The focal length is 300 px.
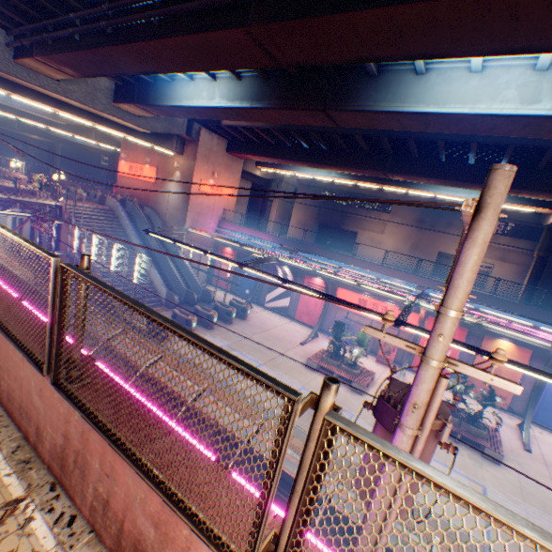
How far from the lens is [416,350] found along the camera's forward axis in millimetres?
3291

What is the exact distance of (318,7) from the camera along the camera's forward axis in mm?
7367

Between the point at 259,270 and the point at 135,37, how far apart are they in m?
9.74

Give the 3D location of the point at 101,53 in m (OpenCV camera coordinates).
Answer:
(-7.29, -9.29, 12.87)

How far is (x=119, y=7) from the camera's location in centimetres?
1103

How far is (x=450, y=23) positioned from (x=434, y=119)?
5.41 m

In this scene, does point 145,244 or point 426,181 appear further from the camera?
point 145,244

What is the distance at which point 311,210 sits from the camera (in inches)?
1938

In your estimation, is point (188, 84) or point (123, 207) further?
point (123, 207)

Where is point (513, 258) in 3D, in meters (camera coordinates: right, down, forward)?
(28.36, -2.03, 35.67)

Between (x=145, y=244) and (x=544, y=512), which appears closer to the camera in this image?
(x=544, y=512)

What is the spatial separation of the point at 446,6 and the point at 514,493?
17.6 metres

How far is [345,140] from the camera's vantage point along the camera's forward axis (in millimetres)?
22498

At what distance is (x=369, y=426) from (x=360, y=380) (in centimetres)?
430

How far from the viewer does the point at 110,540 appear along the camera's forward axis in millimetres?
2503

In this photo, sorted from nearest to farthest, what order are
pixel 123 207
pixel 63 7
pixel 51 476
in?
pixel 51 476 < pixel 63 7 < pixel 123 207

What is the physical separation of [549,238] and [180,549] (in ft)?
110

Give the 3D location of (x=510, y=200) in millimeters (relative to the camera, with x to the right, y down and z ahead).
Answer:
(17867, -5729, 22828)

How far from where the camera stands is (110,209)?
27.2 m

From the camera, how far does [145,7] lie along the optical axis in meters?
10.7

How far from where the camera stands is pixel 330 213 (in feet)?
157

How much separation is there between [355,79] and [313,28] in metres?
5.26

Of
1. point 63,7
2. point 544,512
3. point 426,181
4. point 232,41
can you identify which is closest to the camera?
point 232,41
